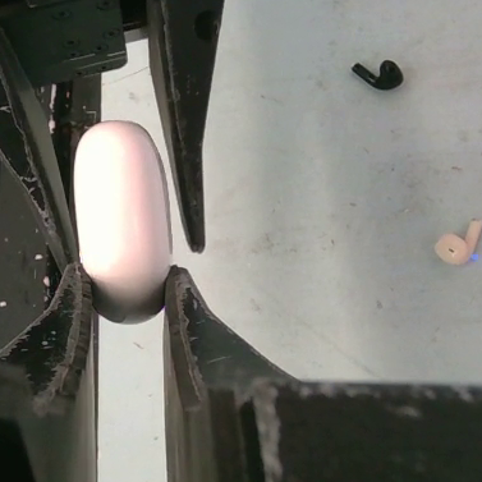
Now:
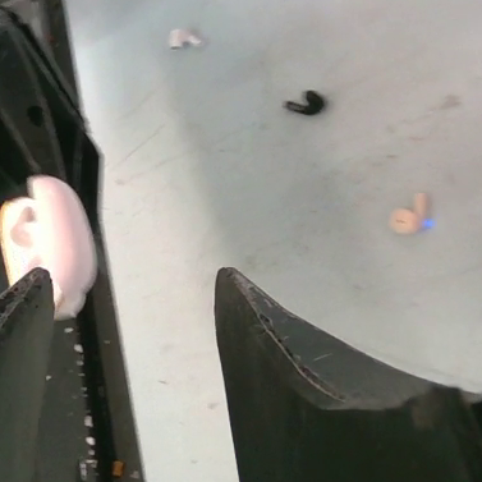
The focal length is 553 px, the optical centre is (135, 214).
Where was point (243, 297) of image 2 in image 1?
on the gripper
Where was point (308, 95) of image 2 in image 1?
[384, 66]
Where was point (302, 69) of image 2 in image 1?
[384, 28]
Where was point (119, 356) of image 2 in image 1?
hidden
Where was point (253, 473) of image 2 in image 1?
on the gripper
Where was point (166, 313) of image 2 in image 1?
hidden
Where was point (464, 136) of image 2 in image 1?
out of view
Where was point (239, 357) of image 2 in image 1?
on the gripper
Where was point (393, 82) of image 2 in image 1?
out of view
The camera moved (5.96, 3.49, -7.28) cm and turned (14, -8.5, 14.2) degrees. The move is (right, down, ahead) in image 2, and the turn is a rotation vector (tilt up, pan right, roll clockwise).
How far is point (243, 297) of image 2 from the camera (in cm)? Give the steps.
Same point in image 1: it moves with the camera, so can't triangulate
Depth ≈ 11.5 cm
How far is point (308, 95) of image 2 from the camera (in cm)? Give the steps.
Same point in image 1: (384, 66)
Lens distortion: small
With the camera's turn undone = (384, 66) rotated by (-14, 8.5, -14.2) degrees = (444, 130)
Disparity in x = 444 - 308 = 136 px
Pixels from centre = 444 - 135 = 309 px
Depth = (focal length · move right - pixels from centre · move ahead) / disparity = (553 · 5.96 - 309 · (-7.28)) / 136 = (3295.88 - (-2249.52)) / 136 = 5545.4 / 136 = 40.8 cm
